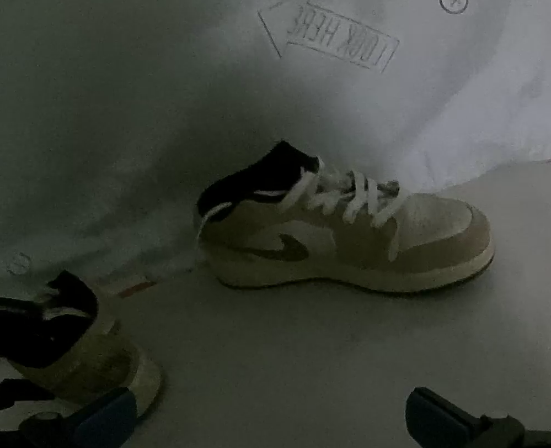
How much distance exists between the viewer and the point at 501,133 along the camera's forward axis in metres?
0.379

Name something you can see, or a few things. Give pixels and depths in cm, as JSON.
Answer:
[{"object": "hanging sheet", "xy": [520, 30], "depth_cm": 32.2}]

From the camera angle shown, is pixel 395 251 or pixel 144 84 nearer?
pixel 395 251

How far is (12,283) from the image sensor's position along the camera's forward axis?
42.7 centimetres

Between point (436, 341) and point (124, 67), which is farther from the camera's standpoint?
point (124, 67)

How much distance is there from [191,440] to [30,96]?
1.102ft

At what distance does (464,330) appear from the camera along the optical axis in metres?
0.265

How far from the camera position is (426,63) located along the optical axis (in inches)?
13.87

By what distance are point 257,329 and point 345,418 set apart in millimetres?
116

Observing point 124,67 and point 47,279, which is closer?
point 124,67

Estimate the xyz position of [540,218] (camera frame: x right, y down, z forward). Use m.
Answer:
(0.243, -0.013, 0.322)

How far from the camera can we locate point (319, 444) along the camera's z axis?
9.16 inches

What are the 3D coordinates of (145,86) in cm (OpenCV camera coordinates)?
(-11.5, -12.7, 34.5)

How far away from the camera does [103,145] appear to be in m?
0.368

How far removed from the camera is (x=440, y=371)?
246 mm

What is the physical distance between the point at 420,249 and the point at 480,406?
0.116 m

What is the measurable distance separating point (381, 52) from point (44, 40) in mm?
305

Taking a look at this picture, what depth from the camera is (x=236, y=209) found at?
309mm
